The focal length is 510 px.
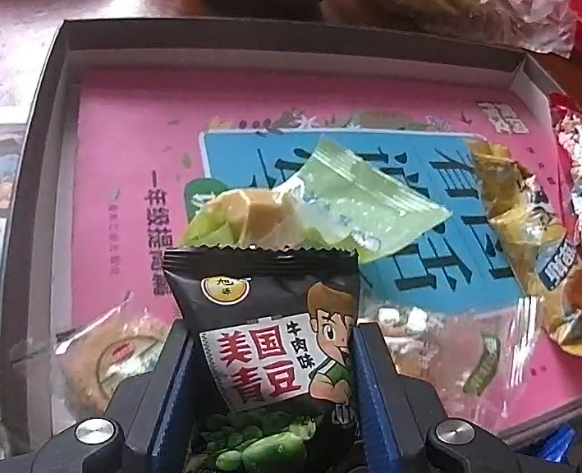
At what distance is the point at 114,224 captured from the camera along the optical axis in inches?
7.29

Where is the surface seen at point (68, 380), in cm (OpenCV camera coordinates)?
(-5.8, 3.8, 12.0)

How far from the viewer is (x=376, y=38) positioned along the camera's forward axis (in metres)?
0.279

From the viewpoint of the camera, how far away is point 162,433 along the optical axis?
8.1cm

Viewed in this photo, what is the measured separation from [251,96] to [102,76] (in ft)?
0.257

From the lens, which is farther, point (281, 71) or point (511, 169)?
point (281, 71)

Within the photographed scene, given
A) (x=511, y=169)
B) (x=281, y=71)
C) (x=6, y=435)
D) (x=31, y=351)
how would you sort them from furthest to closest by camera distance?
(x=281, y=71)
(x=511, y=169)
(x=31, y=351)
(x=6, y=435)

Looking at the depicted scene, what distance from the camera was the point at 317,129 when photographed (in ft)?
0.814

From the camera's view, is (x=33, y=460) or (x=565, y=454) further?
(x=565, y=454)

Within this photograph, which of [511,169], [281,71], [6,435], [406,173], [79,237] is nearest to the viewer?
[6,435]

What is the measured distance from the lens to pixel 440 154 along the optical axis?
0.259 meters

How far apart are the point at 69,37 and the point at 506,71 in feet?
0.917

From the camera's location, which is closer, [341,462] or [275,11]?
[341,462]

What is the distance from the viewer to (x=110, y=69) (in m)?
0.241

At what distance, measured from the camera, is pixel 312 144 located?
241 mm

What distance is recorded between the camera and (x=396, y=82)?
0.967 ft

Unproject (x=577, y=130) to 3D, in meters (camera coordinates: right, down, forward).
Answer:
(0.160, -0.056, 0.246)

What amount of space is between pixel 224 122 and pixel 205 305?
0.143 m

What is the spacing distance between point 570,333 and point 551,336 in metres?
0.014

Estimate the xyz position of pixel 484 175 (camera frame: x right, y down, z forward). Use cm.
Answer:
(8.9, -2.7, 22.1)

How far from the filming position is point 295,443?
9.8cm

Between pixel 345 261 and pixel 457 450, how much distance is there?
0.063 meters

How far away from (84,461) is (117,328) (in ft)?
0.216
